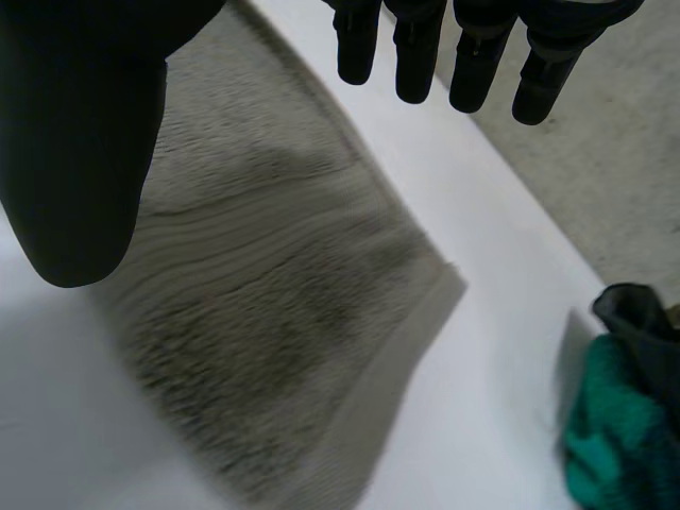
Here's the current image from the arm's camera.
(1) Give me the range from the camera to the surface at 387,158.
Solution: Estimated at 0.326 m.
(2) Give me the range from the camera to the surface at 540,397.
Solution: Estimated at 0.265 m.
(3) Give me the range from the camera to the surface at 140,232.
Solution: Estimated at 0.155 m.
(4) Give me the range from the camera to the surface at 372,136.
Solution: Estimated at 0.332 m.
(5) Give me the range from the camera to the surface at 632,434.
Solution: Estimated at 0.209 m.
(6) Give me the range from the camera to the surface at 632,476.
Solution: Estimated at 0.207 m.
